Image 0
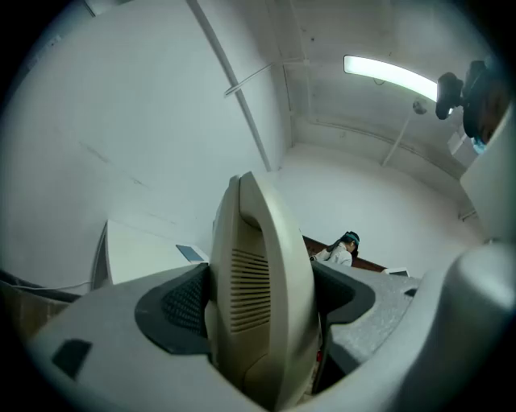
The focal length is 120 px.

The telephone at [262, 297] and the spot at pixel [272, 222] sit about 68mm from each other.
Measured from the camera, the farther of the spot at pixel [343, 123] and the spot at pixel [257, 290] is the spot at pixel [343, 123].
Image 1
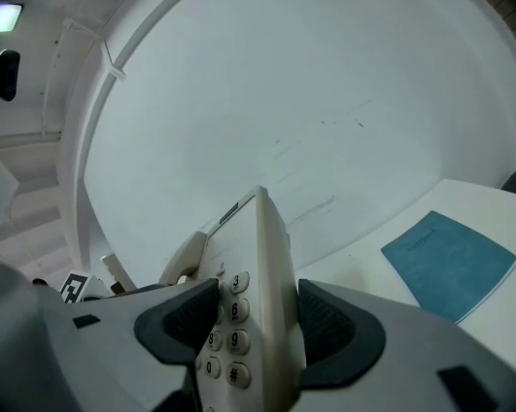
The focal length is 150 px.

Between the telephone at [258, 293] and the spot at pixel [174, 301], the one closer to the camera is the spot at pixel [174, 301].
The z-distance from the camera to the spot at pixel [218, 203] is 462mm.
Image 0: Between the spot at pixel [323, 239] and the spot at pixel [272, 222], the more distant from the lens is the spot at pixel [323, 239].
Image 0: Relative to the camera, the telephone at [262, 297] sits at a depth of 89mm.
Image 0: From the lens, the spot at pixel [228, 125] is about 994mm away.
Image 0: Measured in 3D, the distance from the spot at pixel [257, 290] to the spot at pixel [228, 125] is 1251mm.
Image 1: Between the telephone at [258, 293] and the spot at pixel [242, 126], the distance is 416mm.
